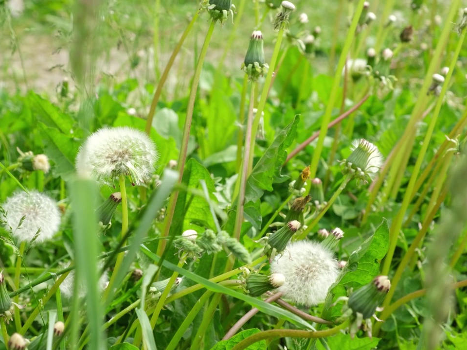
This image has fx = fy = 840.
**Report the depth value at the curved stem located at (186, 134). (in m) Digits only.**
0.456

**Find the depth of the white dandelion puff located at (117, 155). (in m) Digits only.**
0.435

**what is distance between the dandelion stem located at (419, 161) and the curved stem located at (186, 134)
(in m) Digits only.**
0.172

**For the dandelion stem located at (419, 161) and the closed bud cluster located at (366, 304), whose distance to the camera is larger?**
dandelion stem

